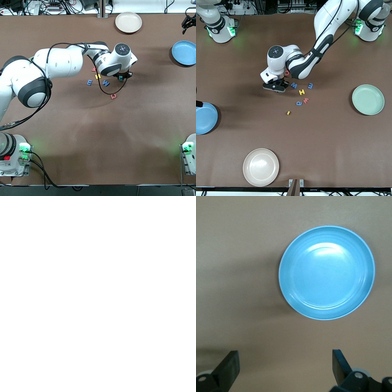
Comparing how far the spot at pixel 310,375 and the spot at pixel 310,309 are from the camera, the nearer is the spot at pixel 310,309.
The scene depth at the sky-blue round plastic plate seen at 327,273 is 343 mm.
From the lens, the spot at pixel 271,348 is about 410 mm away.
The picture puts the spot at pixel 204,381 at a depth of 101 mm.
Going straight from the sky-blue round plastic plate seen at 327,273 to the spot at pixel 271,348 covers 237 mm.
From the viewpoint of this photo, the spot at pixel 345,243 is 321 mm away.
